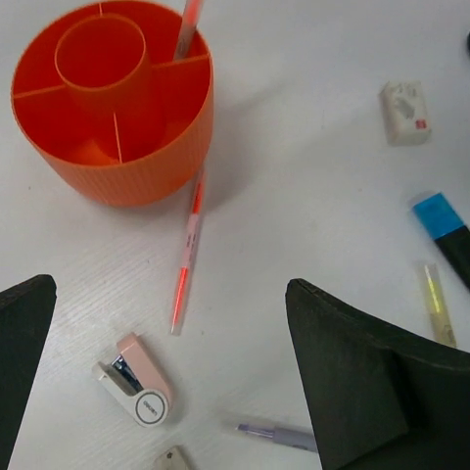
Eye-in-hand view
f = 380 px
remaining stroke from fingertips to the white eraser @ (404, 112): 0.217 m
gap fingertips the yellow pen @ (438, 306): 0.251 m
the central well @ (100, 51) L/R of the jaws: left
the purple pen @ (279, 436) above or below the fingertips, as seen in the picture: below
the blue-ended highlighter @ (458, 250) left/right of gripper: right
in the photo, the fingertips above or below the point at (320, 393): above
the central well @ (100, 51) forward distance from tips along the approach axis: 0.198 m
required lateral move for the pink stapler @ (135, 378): left
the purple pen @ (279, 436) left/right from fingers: right: 0.076 m
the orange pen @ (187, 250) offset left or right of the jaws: right: 0.009 m
